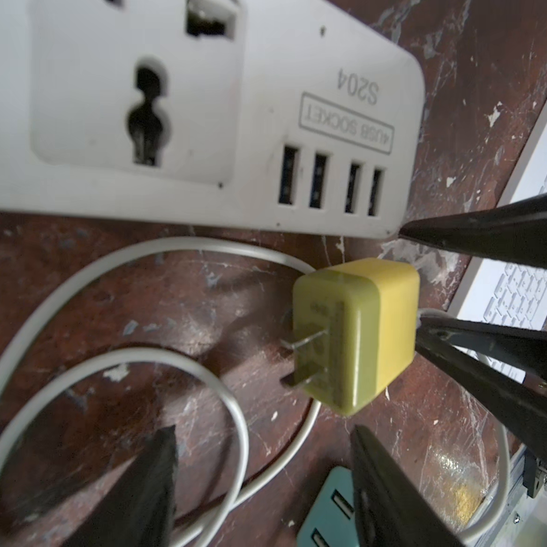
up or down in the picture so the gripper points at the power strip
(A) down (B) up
(B) up
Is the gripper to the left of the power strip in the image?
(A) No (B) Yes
(A) No
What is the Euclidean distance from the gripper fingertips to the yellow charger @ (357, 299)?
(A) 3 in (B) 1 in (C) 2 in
(C) 2 in
